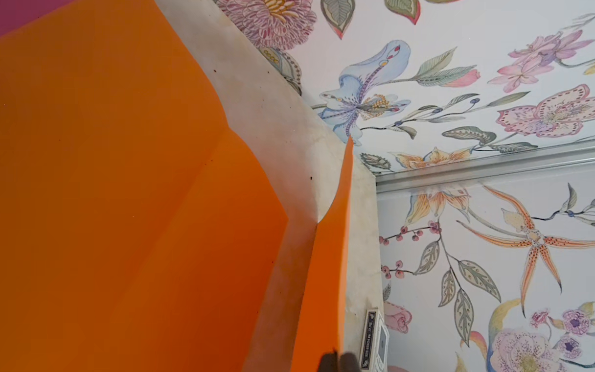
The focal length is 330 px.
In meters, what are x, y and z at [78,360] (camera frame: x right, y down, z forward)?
(-0.091, 0.069, 0.153)

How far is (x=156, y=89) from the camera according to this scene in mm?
206

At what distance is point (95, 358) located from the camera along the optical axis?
0.159m

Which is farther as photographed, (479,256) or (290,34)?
(479,256)

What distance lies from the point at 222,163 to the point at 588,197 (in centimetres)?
62.5

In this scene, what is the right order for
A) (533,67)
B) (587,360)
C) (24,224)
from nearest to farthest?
(24,224) < (533,67) < (587,360)

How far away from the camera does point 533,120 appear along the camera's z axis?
451mm

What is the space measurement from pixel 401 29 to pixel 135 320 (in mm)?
292

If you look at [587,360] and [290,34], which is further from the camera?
[587,360]

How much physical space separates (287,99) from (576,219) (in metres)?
0.544

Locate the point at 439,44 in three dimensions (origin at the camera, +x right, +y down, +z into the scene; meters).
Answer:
(0.143, -0.132, 0.313)

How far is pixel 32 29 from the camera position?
0.157 metres

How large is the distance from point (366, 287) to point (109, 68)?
1.405 ft

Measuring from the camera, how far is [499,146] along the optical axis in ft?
1.790

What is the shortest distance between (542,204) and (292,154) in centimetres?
50.0

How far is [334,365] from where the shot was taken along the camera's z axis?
85 millimetres

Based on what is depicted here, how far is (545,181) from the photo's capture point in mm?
554

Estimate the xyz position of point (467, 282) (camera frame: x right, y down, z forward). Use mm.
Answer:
(322, 171, 583)

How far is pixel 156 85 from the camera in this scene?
0.677 ft

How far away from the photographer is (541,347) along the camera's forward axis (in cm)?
50.4

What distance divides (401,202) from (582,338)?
1.227 ft

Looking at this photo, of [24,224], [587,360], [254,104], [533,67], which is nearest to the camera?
[24,224]

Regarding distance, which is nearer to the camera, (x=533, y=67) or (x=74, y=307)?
(x=74, y=307)
